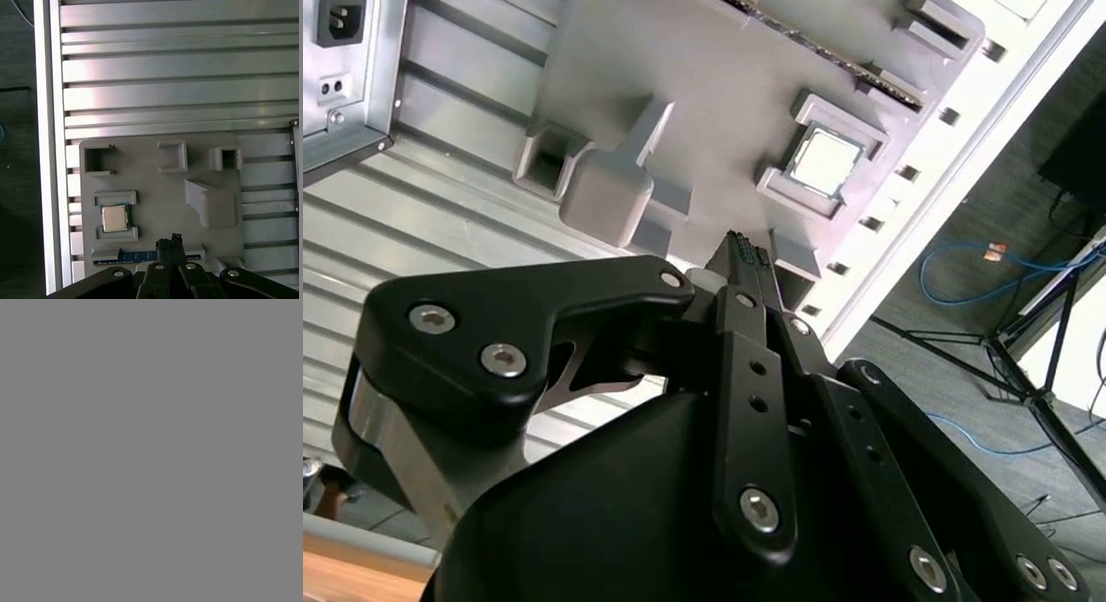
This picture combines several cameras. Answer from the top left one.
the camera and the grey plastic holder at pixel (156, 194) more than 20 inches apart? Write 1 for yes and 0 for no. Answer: 0
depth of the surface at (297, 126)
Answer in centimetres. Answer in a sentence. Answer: The surface at (297, 126) sits 32.9 centimetres from the camera.
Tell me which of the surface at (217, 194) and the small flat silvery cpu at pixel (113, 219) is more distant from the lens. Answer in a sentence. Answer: Between the surface at (217, 194) and the small flat silvery cpu at pixel (113, 219), the object deeper in the scene is the small flat silvery cpu at pixel (113, 219).
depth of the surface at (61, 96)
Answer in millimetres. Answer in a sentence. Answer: The surface at (61, 96) lies at roughly 349 millimetres from the camera.
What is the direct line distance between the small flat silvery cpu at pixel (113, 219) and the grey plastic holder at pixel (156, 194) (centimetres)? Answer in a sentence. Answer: Measured in 3D, the distance from the small flat silvery cpu at pixel (113, 219) to the grey plastic holder at pixel (156, 194) is 6.5 centimetres.
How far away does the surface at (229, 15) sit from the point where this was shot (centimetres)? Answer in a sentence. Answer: The camera is separated from the surface at (229, 15) by 35.3 centimetres.
